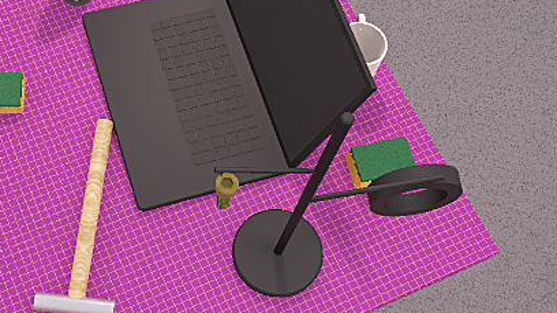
Query: Is the sponge at pixel (377, 160) in front of the bolt at pixel (225, 189), as seen from the camera? Answer yes or no.
Result: No
Query: Which is the far one, the point at (33, 7) or the point at (325, 96)?
Result: The point at (33, 7)
Query: How far from the camera would you say the laptop at pixel (231, 66) is (cm)?
Result: Around 114 centimetres
